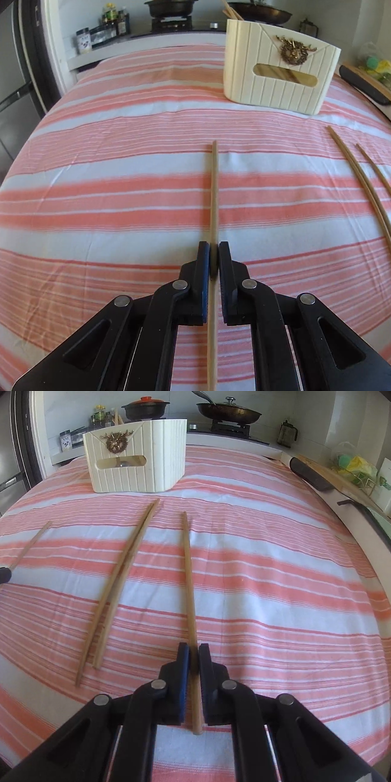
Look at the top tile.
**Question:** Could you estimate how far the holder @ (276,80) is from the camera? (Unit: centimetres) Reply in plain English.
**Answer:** The camera is separated from the holder @ (276,80) by 20.2 cm.

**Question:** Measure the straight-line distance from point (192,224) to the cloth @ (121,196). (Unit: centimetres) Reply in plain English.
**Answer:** The actual distance between point (192,224) and the cloth @ (121,196) is close to 6.7 cm.

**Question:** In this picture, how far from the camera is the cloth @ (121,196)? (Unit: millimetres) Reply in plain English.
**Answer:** The estimated depth of the cloth @ (121,196) from the camera is 153 mm.

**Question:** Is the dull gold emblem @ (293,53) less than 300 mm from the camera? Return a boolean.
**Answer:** true

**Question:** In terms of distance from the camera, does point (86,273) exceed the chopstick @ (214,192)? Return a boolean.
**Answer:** false

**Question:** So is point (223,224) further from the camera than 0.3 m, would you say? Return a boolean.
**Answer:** false

